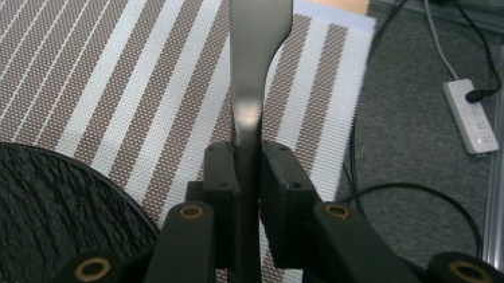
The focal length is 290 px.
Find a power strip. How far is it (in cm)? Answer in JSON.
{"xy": [473, 124], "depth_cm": 79.6}
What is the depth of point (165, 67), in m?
0.17
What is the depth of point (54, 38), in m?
0.18
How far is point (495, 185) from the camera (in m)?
0.74
